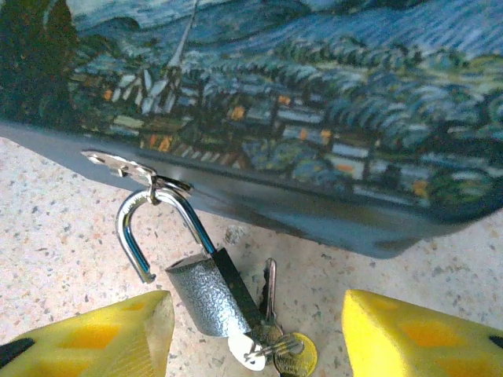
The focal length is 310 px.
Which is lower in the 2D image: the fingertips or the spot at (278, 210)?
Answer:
The fingertips
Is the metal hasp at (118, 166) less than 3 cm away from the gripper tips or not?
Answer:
Nope
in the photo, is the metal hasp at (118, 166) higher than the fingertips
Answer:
Yep
